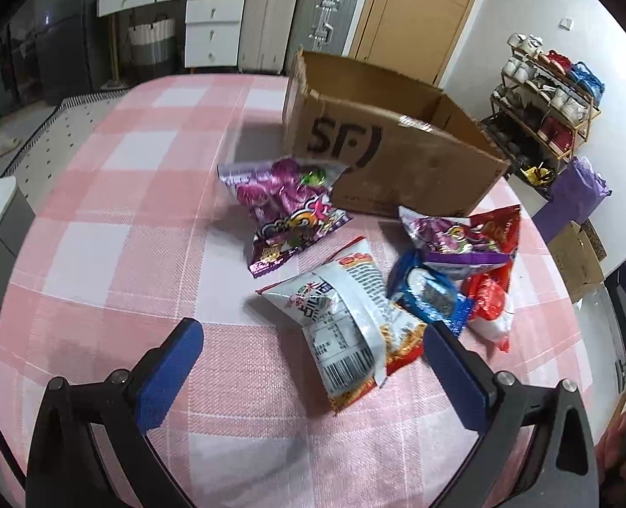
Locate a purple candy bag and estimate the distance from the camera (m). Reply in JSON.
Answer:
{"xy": [290, 207], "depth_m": 0.199}

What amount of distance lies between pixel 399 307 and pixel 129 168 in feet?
1.079

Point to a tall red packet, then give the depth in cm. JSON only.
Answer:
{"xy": [499, 233], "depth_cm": 24.5}

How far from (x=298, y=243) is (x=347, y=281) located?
6.9 cm

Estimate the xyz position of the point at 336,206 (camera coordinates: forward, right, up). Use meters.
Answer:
(0.265, 0.024, 0.048)

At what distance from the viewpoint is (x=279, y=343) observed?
0.186m

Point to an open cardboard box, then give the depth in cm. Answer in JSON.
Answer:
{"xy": [389, 164], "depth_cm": 22.3}

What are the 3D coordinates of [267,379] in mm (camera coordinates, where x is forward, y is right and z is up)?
(168, -32, -88)

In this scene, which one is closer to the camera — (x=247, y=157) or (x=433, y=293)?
(x=433, y=293)

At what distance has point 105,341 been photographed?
14.8 cm

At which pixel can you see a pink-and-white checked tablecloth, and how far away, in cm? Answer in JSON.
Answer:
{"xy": [119, 250], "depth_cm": 19.2}

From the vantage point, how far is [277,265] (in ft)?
0.732

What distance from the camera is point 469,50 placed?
193.2 centimetres

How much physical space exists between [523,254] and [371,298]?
339 mm

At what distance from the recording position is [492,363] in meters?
0.210

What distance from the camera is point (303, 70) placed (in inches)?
8.11

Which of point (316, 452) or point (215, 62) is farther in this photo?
point (215, 62)

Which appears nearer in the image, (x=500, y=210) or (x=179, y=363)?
(x=179, y=363)

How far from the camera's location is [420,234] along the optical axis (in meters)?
0.243

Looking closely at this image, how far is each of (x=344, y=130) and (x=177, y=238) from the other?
0.170 metres

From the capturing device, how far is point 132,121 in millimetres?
306

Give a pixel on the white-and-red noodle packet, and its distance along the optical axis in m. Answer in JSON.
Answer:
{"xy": [346, 319], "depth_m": 0.156}
